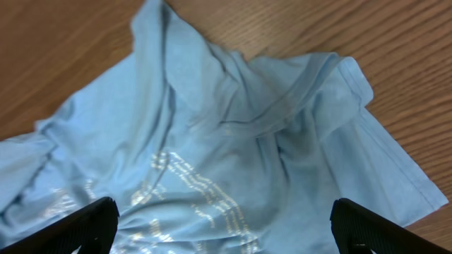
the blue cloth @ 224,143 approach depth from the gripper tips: 15.4cm
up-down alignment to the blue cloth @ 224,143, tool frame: down: 5.4cm
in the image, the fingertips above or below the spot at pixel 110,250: above
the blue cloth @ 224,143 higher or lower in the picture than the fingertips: higher
